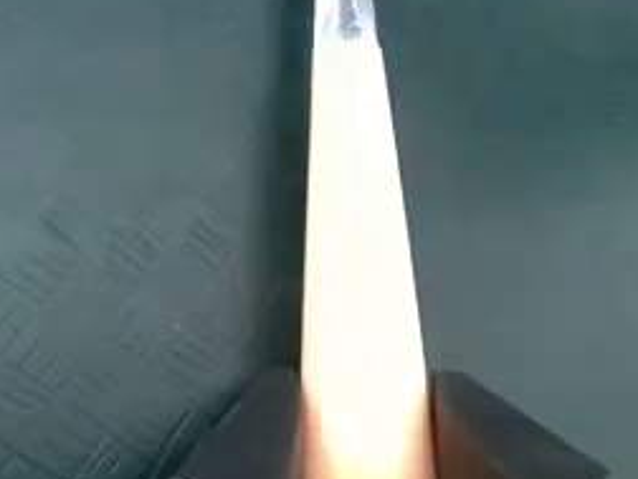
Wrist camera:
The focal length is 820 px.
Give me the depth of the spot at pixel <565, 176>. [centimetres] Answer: 14.1
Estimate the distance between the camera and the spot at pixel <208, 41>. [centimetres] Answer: 11.5
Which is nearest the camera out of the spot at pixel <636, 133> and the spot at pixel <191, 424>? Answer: spot at pixel <191, 424>
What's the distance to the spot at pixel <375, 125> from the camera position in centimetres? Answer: 11.2
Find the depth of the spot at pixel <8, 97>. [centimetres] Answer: 10.1
